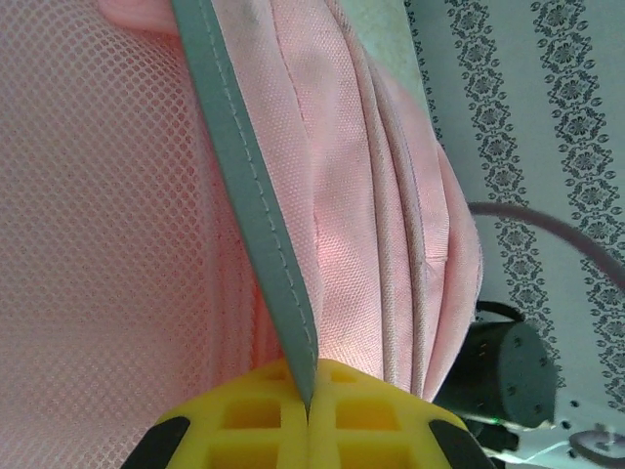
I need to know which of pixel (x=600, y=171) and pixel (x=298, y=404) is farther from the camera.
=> Pixel (x=600, y=171), I'd say.
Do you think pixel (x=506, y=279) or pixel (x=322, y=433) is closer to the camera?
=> Pixel (x=322, y=433), I think.
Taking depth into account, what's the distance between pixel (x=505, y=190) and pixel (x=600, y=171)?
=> About 15.0 cm.
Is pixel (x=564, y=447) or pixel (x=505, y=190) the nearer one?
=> Pixel (x=564, y=447) is in front.
